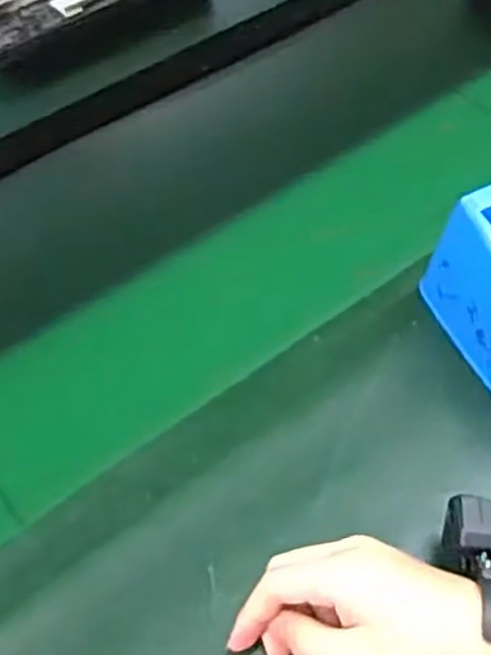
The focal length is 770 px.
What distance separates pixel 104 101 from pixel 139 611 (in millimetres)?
573

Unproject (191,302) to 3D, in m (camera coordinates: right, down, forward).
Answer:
(-0.045, -0.021, 0.661)

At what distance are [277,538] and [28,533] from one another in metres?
0.15

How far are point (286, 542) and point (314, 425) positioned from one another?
0.259 ft

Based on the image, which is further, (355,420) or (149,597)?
(355,420)

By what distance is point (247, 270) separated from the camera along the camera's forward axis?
673 millimetres

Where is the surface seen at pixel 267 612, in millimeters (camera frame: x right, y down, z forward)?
(12, 145, 382)

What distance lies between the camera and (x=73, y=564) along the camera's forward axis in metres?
0.45

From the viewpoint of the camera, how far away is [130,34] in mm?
815

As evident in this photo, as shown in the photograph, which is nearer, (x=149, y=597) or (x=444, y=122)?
(x=149, y=597)

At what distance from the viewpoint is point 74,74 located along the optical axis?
2.605 feet

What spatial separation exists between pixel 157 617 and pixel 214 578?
3.8 cm

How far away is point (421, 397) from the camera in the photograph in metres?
0.49

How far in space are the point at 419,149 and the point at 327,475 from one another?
0.33 metres

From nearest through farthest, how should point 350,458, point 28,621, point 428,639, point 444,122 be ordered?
1. point 428,639
2. point 28,621
3. point 350,458
4. point 444,122

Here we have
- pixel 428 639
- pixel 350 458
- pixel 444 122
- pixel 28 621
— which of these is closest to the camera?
pixel 428 639

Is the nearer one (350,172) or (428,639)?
(428,639)

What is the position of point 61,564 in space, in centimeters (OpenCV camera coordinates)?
(-10.6, 13.8, 44.7)

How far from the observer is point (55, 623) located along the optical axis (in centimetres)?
42.8

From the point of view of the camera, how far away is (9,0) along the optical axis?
80.0 centimetres

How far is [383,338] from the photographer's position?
1.710 ft

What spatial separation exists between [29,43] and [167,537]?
0.51 metres

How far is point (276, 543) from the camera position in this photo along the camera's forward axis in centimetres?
44.7
